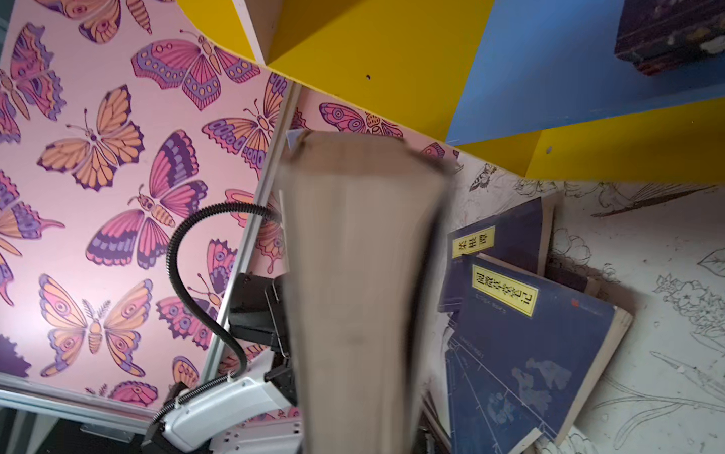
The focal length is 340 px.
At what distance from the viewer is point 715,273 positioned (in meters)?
0.267

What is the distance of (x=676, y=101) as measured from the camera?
0.639ft

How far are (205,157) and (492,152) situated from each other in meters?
0.580

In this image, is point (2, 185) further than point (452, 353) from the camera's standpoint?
Yes

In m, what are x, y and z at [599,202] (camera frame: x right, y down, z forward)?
(0.262, -0.024, 0.386)

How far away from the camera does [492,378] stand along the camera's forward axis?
0.399 metres

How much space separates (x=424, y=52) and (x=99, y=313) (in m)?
0.797

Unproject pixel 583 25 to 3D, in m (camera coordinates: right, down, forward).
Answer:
(0.173, -0.146, 0.278)

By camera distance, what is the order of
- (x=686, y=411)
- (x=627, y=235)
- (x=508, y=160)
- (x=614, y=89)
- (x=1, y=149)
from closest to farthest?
(x=614, y=89), (x=686, y=411), (x=627, y=235), (x=508, y=160), (x=1, y=149)

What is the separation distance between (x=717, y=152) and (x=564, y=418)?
0.792 feet

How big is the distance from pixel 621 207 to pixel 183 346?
32.34 inches

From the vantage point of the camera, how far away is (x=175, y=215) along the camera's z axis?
73.2 cm

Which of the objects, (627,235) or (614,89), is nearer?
(614,89)

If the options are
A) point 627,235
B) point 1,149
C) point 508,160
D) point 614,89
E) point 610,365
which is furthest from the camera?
point 1,149

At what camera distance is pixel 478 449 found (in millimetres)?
405

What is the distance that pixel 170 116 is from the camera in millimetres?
721

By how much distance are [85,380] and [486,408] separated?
82.0 centimetres

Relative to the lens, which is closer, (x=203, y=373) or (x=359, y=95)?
(x=359, y=95)

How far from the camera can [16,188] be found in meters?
0.675

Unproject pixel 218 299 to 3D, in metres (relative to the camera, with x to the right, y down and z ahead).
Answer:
(-0.326, 0.155, 0.755)

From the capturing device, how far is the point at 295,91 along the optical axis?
0.745m

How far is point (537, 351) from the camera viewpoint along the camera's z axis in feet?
1.161

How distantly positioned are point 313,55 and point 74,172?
60.2cm
